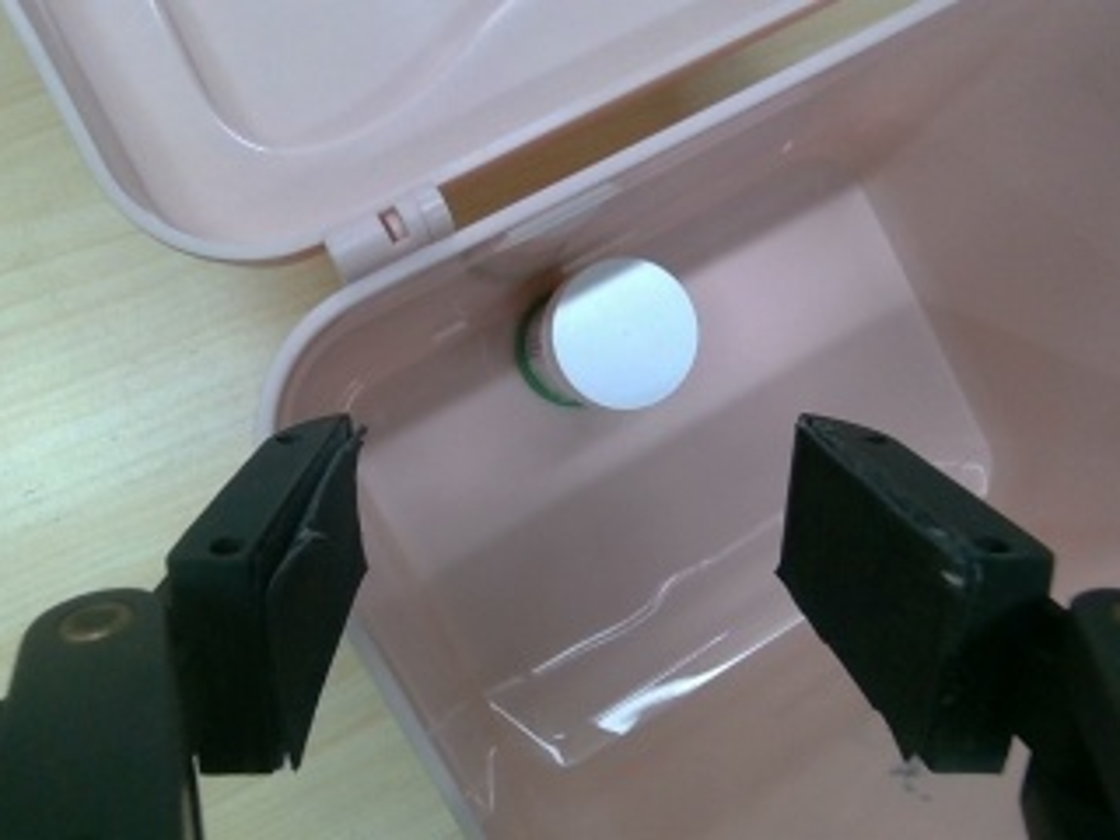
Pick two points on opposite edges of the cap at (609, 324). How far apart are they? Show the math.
Real size ≈ 3.8 cm
Edge pixels: (609, 260), (609, 407)
Apparent size = 407 − 260 = 147 px
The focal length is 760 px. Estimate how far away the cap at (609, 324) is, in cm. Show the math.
Distance = focal length × real size / apparent size = 760 × 3.8 / 147 = 19.6 cm
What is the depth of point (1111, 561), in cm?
21.7
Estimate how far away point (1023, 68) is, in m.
0.20
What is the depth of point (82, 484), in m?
0.23
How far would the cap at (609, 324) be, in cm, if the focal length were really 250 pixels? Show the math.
Distance = focal length × real size / apparent size = 250 × 3.8 / 147 = 6.5 cm
